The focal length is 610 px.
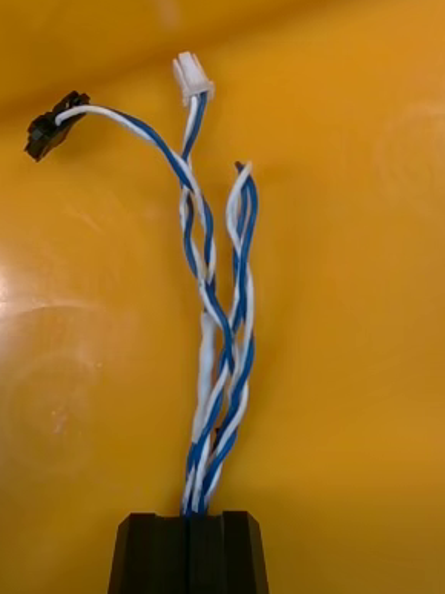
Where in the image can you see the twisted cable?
[209,363]

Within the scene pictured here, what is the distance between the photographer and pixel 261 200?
11.3cm

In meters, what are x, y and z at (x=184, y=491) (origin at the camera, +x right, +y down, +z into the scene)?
(-0.007, 0.035, 0.112)

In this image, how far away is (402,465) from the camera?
4.40 inches

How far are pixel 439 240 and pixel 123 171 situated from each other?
60 millimetres

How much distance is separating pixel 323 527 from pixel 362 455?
0.01 meters

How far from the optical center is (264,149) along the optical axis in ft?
0.37

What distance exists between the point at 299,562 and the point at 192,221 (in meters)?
0.06

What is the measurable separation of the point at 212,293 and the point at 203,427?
0.02m

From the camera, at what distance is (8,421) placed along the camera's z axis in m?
0.12

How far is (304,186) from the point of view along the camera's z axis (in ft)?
0.37

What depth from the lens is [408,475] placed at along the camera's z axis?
0.11 m

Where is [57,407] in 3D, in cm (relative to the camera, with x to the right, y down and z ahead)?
(-3.1, 2.1, 11.6)

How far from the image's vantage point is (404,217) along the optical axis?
0.365ft

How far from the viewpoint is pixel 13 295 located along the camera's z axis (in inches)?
4.57
